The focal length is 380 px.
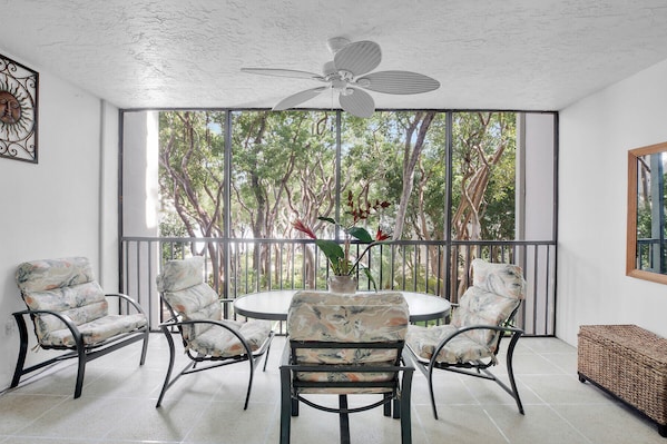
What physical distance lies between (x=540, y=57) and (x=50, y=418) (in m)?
4.04

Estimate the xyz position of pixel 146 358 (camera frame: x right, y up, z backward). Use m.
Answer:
(-1.65, -1.21, -3.37)

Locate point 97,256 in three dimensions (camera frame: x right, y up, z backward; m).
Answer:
(-2.37, -0.35, -3.83)

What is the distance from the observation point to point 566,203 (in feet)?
12.8

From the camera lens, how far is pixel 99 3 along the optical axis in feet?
6.90

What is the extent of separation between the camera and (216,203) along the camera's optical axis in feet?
24.3

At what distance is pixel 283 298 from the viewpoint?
8.74ft

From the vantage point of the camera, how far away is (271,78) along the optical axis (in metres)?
3.16

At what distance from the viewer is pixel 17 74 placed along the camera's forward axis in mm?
2822

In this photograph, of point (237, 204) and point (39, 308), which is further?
point (237, 204)

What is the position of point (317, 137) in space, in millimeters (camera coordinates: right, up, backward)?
(-280, 1533, -6856)

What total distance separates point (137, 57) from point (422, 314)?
2.69m

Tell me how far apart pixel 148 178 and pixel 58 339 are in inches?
113

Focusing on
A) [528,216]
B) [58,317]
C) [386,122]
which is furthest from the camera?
[386,122]

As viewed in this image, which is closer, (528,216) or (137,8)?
(137,8)

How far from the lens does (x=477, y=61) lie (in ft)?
9.23

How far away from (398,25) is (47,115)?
2886mm

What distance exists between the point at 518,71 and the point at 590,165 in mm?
1266

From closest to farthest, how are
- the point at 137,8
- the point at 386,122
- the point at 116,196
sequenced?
the point at 137,8 → the point at 116,196 → the point at 386,122

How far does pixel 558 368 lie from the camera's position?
10.4ft

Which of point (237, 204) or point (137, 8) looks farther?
point (237, 204)

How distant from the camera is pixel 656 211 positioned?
2.72 metres

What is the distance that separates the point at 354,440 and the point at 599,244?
279cm
